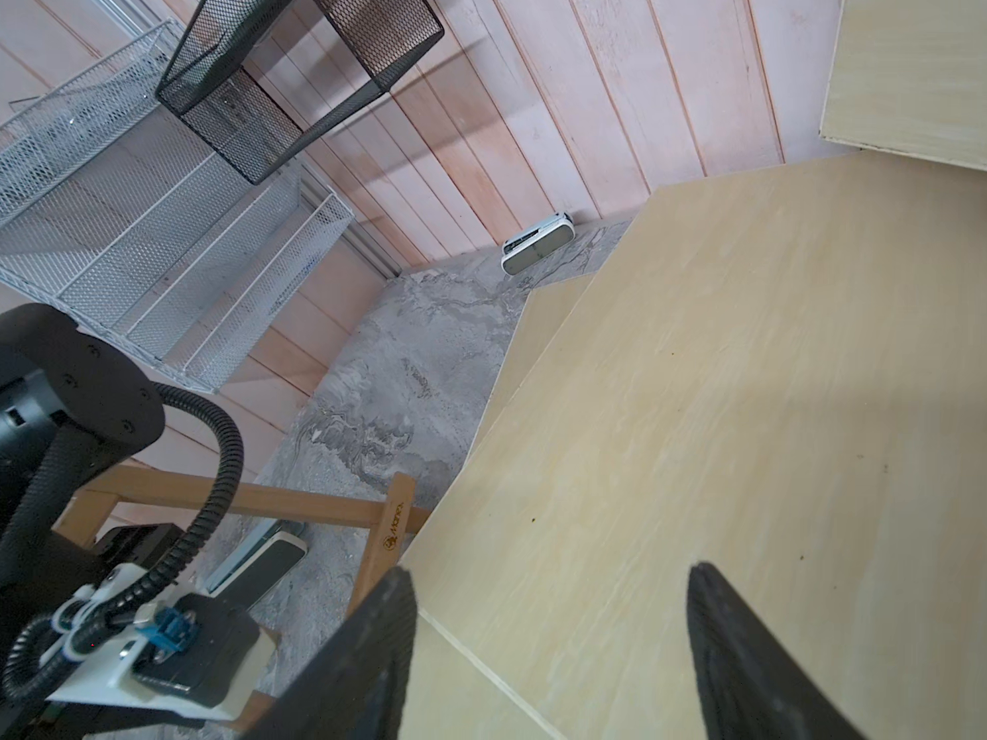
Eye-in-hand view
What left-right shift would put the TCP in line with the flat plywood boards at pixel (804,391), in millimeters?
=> 141 right
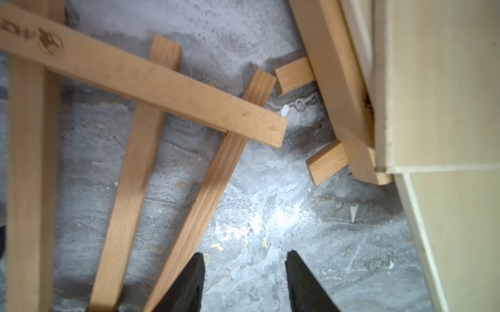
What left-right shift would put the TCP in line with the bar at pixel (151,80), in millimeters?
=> 53 left
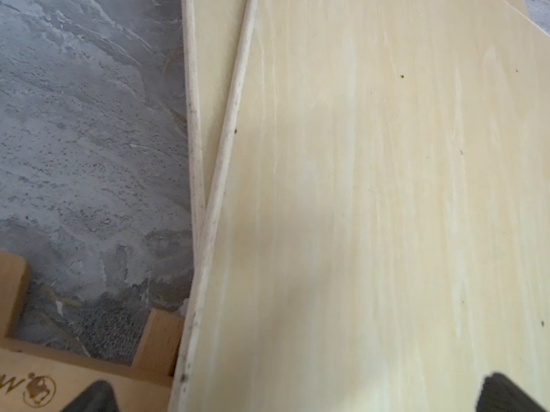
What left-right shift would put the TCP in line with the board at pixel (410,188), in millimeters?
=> 51 right
